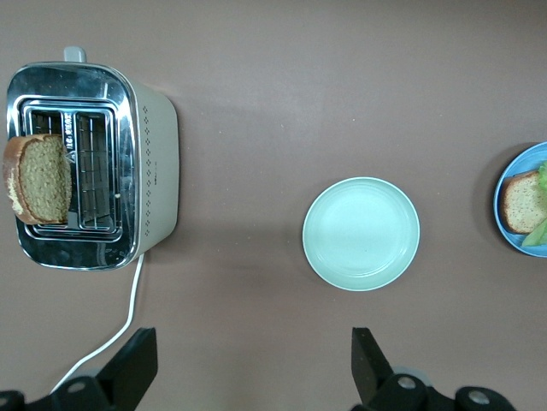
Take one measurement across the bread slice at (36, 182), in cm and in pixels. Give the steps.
True span ≈ 10.1 cm
Opposite edges: (34, 134), (39, 223)
Span in pixels = sqrt((39 - 34)^2 + (223 - 134)^2) = 89 px
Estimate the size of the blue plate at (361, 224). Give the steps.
True span ≈ 19.9 cm
Opposite edges: (302, 234), (419, 234)
Span in pixels = 419 - 302 = 117 px
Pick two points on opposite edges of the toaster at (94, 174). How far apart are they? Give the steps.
True span ≈ 24.4 cm
Opposite edges: (88, 63), (100, 269)
Span in pixels = sqrt((100 - 88)^2 + (269 - 63)^2) = 206 px
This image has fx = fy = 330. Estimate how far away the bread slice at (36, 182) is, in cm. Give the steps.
Distance from the camera = focal length * true span / span in pixels = 330 * 10.1 / 89 = 37.4 cm
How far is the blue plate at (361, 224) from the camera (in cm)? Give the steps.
Distance from the camera = focal length * true span / span in pixels = 330 * 19.9 / 117 = 56.1 cm
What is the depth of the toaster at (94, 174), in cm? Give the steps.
Distance from the camera = focal length * true span / span in pixels = 330 * 24.4 / 206 = 39.1 cm
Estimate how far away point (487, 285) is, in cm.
59.6
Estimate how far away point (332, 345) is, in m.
0.616
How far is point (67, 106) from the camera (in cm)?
37.9
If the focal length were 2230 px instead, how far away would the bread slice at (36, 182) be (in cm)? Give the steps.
Distance from the camera = focal length * true span / span in pixels = 2230 * 10.1 / 89 = 253.1 cm
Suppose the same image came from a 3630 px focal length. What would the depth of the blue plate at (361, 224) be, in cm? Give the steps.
Distance from the camera = focal length * true span / span in pixels = 3630 * 19.9 / 117 = 617.4 cm
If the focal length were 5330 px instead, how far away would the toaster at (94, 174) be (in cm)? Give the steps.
Distance from the camera = focal length * true span / span in pixels = 5330 * 24.4 / 206 = 631.3 cm
